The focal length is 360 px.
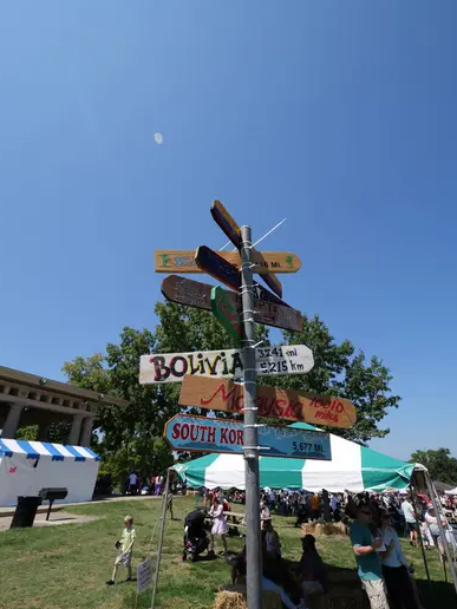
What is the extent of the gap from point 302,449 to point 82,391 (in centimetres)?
2636

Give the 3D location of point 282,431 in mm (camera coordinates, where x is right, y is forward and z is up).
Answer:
(536, 3508, -1259)

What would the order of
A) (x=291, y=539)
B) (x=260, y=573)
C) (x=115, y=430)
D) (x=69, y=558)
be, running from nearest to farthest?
(x=260, y=573) → (x=69, y=558) → (x=291, y=539) → (x=115, y=430)

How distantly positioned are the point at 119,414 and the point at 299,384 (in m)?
18.9

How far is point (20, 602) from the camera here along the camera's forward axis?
20.5ft

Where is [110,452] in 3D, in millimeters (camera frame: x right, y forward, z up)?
(-11598, 34926, -14632)

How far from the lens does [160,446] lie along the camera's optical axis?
102 feet

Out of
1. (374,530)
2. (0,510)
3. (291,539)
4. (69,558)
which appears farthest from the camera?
(0,510)

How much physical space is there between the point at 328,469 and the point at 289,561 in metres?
4.67

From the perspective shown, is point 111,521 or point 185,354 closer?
point 185,354

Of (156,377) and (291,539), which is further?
(291,539)

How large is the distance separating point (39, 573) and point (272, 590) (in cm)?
561

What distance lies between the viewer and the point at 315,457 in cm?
368

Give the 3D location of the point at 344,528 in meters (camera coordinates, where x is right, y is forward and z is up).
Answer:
(5.01, 15.14, -9.71)

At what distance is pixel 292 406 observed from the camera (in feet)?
10.6

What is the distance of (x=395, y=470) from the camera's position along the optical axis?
6133 millimetres

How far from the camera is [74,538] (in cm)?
1159

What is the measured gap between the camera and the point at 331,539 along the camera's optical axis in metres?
13.3

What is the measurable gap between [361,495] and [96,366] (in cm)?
2899

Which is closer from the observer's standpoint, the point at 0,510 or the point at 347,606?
the point at 347,606

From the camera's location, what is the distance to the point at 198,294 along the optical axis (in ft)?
11.2

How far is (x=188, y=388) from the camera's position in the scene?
299 cm

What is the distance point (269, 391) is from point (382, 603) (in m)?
3.64
